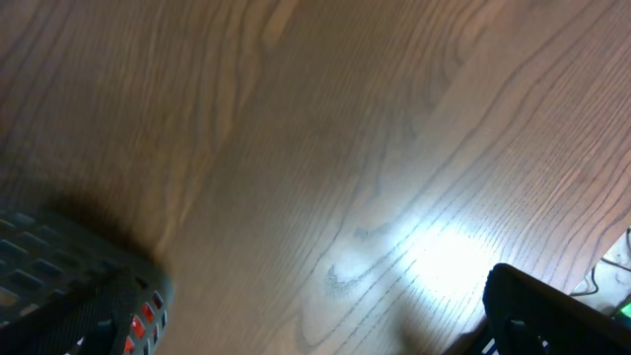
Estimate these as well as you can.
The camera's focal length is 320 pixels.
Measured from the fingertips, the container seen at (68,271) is 34.2 centimeters away.
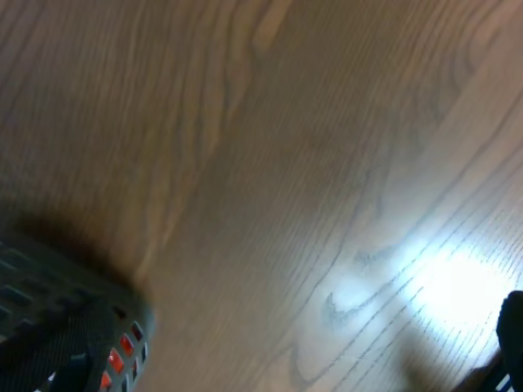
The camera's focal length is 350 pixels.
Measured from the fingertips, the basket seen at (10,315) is 33.2 centimeters away.
